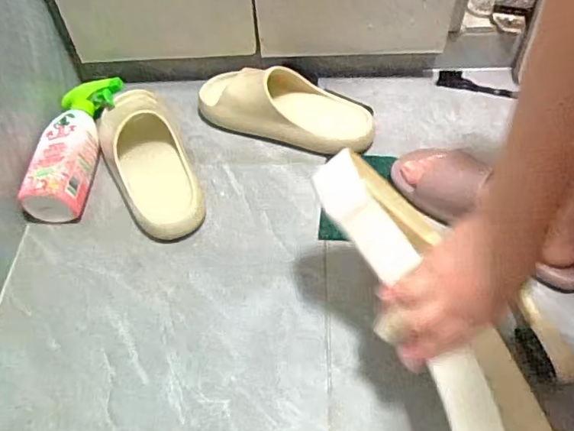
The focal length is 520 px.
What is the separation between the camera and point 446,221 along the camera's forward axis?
66.6 centimetres

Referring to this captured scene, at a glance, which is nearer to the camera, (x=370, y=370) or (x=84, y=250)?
(x=370, y=370)

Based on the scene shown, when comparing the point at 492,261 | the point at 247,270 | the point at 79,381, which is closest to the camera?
the point at 492,261

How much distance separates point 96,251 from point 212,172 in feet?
0.622

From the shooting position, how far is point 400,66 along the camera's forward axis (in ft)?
2.738

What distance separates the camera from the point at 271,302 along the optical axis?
0.611 meters

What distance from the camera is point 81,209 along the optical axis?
67.8 centimetres

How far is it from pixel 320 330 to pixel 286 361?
53 millimetres

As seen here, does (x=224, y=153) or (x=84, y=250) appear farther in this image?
(x=224, y=153)

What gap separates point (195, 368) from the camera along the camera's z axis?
22.53 inches

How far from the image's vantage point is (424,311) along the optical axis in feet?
1.457

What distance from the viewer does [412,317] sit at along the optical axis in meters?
0.450

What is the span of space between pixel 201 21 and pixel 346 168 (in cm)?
40.0

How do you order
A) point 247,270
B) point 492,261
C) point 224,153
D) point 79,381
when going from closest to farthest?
point 492,261 < point 79,381 < point 247,270 < point 224,153

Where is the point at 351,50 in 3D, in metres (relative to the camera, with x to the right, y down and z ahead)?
(0.099, -0.253, 0.799)

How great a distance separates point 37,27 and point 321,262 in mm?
497

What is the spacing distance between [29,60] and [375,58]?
19.76 inches

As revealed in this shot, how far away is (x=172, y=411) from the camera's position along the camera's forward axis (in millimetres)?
546

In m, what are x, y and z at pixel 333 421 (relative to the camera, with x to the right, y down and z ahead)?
(0.049, 0.216, 0.547)

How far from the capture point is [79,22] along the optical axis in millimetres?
737

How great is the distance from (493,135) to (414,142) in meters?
0.113

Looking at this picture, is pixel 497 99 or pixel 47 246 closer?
pixel 47 246

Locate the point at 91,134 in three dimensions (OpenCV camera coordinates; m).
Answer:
(-0.270, -0.111, 0.719)
